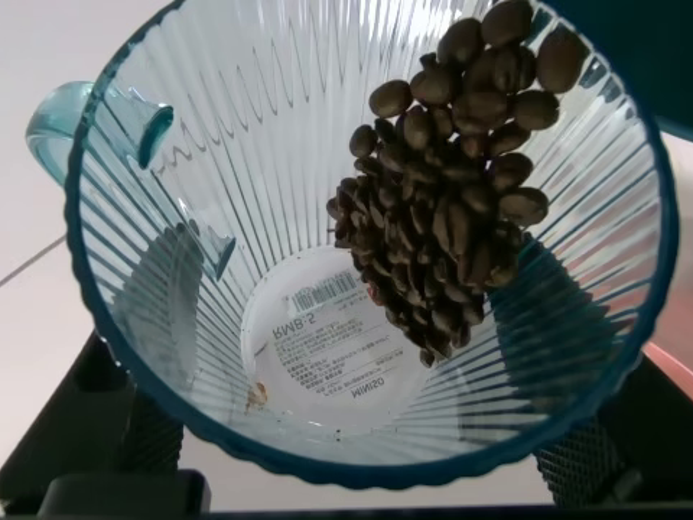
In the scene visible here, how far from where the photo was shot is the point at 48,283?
344mm

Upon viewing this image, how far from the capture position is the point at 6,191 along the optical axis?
0.34m

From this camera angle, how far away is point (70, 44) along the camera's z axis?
0.35 metres

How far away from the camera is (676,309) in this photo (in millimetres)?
301

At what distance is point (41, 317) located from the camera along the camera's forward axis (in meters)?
0.34

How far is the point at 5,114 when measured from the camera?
345 mm

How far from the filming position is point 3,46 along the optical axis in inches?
13.84

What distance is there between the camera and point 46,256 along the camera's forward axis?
1.133ft

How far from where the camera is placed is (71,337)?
34.4 centimetres
